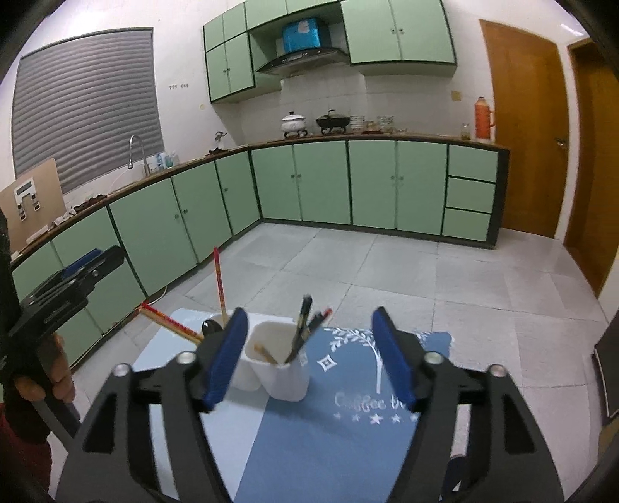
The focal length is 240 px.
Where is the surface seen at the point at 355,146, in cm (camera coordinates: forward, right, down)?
(158.6, 32.7, -77.7)

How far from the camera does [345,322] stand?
1.117 metres

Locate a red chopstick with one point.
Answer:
(219, 283)

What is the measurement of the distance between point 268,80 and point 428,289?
2275 mm

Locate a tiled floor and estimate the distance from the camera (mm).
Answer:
(426, 279), 1305 mm

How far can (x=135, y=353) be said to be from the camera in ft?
3.228

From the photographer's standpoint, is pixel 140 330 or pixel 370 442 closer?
pixel 370 442

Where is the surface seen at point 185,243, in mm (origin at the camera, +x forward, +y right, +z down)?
(1544, -904, -69)

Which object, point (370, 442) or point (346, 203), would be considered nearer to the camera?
point (370, 442)

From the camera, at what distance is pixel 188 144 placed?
194.2 centimetres

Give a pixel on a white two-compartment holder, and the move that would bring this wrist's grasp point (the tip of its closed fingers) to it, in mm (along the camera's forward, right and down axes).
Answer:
(286, 381), offset (149, -32, 132)

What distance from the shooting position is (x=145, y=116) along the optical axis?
1443 mm

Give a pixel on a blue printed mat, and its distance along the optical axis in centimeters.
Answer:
(329, 445), 24.8 centimeters

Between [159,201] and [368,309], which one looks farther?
[159,201]

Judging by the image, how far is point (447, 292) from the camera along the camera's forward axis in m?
1.178

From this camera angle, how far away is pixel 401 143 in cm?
142.1

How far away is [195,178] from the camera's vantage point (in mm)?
1545

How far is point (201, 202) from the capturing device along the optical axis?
1.631 metres

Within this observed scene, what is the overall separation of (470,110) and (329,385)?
2232 mm

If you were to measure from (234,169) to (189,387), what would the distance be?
2095mm

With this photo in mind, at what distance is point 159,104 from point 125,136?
1.507 feet
